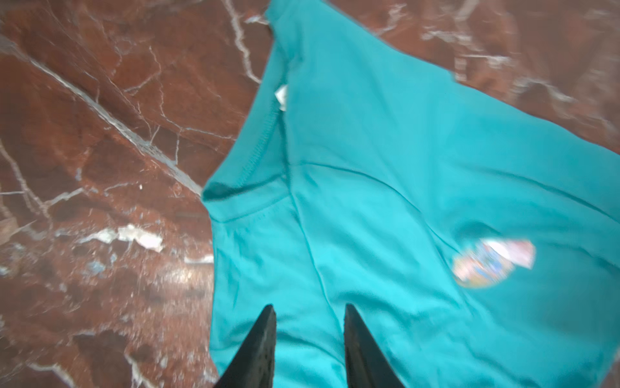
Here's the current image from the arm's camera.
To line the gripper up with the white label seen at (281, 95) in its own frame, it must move 7 cm up.
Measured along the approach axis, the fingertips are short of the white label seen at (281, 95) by 13 cm.
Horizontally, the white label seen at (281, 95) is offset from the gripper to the left.
